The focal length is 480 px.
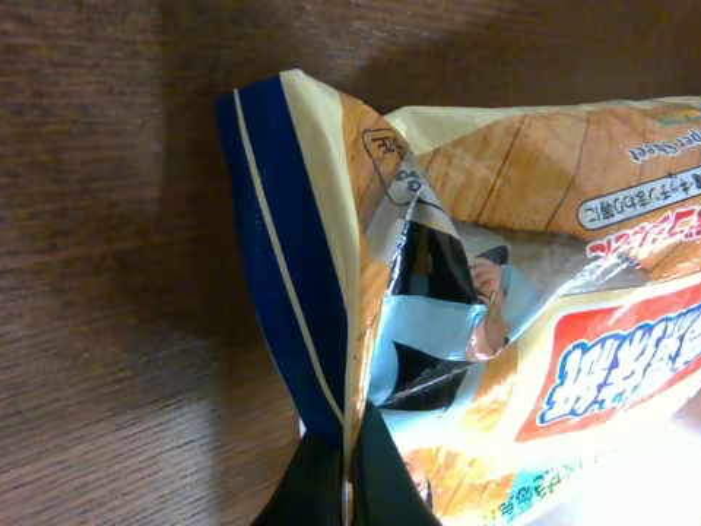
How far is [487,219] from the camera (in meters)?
0.088

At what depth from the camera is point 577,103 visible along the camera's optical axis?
0.129m

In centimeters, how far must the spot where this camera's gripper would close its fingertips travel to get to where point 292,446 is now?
2.2

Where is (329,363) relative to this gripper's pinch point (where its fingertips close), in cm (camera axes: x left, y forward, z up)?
(0.2, -1.9, 1.8)

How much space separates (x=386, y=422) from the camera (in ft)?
0.282

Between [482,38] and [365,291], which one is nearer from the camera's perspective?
[365,291]

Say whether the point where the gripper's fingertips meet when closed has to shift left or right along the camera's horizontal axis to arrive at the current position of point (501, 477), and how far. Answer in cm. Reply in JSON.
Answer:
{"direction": "right", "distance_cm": 3.7}

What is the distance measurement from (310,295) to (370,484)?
0.029 metres

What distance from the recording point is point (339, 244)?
74mm

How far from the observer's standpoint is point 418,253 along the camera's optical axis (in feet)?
0.257

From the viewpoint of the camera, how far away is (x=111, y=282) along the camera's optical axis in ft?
0.247

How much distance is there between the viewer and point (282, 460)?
0.111 m

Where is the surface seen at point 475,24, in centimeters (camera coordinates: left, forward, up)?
(-2.6, 9.9, 5.0)

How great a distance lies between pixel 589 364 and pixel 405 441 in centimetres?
4.7

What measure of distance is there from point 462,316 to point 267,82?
5.1 centimetres

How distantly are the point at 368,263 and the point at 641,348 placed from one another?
79 mm

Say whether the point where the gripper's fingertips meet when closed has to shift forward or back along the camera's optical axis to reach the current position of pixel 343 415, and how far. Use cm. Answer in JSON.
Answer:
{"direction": "back", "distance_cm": 2.0}

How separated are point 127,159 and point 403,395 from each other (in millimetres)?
60

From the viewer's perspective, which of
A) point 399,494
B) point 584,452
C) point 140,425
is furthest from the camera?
point 584,452

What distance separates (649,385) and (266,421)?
97 mm

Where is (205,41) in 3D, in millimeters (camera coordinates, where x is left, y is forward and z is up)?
(22, 71, 33)

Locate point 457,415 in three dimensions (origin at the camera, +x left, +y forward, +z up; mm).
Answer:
(-21, 94, -30)

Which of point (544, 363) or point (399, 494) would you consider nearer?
point (399, 494)

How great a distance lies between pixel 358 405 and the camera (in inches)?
2.95

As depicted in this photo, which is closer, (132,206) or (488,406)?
(132,206)

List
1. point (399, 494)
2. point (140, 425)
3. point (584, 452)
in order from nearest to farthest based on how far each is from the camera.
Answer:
point (399, 494) < point (140, 425) < point (584, 452)

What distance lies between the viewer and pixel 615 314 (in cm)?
10.3
